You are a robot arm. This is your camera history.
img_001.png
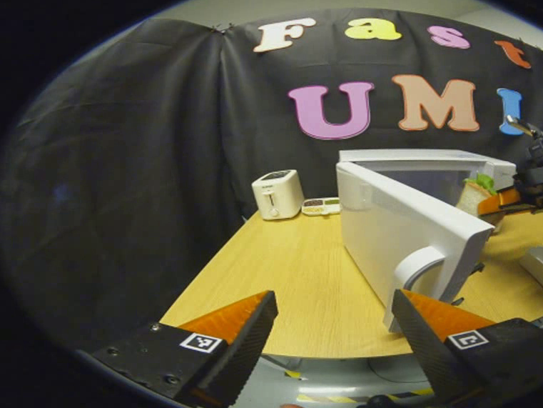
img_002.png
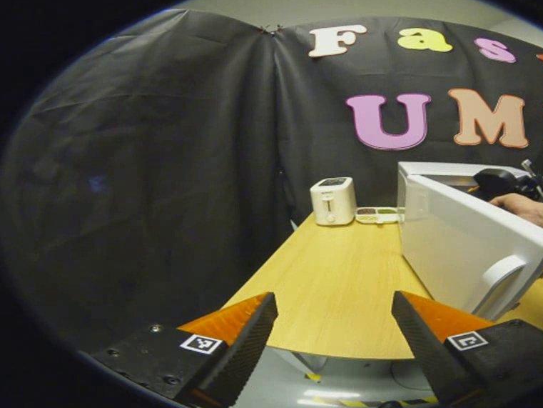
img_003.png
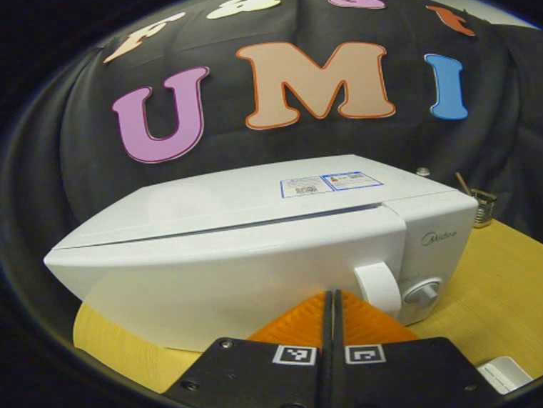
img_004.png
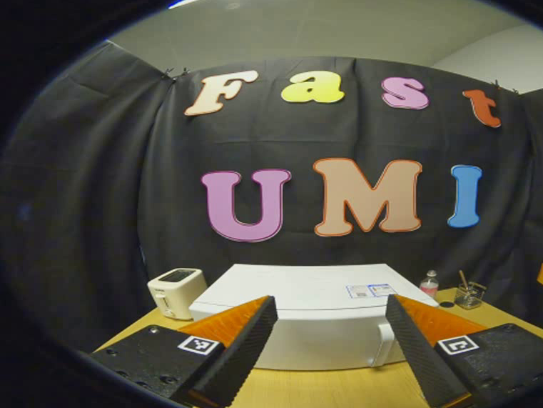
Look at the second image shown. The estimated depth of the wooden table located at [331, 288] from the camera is 41.6 cm.
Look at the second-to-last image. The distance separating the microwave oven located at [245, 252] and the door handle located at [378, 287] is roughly 7.9 cm.
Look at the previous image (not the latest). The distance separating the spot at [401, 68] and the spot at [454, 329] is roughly 63.7 cm.
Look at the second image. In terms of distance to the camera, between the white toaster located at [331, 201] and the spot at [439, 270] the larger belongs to the white toaster located at [331, 201].
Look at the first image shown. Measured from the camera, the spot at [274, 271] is 47.3 cm away.
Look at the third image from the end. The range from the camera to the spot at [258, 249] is 84.4 cm.
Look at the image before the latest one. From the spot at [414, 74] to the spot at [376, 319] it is 62.6 cm.
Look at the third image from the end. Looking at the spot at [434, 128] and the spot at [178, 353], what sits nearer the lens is the spot at [178, 353].
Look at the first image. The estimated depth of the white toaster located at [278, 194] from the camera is 68.6 cm.
